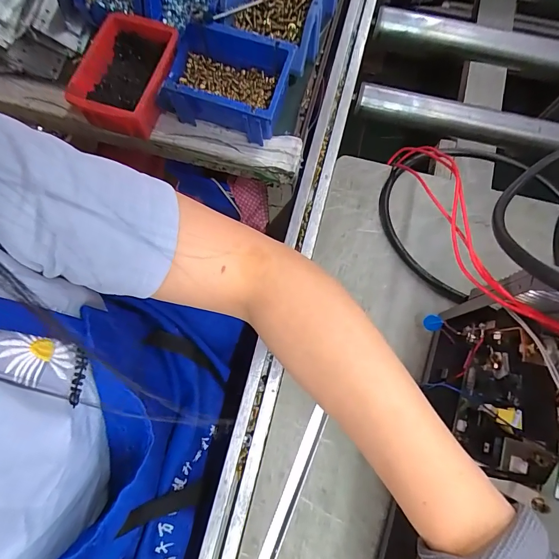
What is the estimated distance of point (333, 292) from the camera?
0.836 ft

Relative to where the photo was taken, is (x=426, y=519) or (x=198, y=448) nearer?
(x=426, y=519)

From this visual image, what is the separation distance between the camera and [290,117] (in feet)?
1.66

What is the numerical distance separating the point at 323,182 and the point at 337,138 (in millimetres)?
68

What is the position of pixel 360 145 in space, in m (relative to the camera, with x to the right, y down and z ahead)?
(0.145, -0.241, 0.652)

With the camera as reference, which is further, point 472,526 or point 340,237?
point 340,237

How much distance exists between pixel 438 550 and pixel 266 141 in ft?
1.49

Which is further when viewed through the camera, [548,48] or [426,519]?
[548,48]

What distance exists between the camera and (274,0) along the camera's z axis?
0.50 m

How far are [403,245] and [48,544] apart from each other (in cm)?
45.2

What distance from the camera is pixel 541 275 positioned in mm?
262

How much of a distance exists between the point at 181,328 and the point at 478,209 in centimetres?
44.5

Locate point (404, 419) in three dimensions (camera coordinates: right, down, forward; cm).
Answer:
(7.5, 8.4, 21.9)

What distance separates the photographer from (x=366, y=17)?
1.965ft

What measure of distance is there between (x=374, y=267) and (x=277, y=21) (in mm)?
355

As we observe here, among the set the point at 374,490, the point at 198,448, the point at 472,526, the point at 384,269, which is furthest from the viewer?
the point at 198,448

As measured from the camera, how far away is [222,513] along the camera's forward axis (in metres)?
0.42

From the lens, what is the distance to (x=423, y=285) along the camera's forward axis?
46.8 centimetres

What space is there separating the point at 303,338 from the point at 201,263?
8.6 cm

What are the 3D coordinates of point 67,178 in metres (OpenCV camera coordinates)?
(-0.126, -0.060, 0.216)

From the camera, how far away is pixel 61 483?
0.23 metres

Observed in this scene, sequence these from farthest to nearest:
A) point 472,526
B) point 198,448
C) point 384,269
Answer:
point 198,448 → point 384,269 → point 472,526

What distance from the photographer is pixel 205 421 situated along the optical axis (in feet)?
1.75
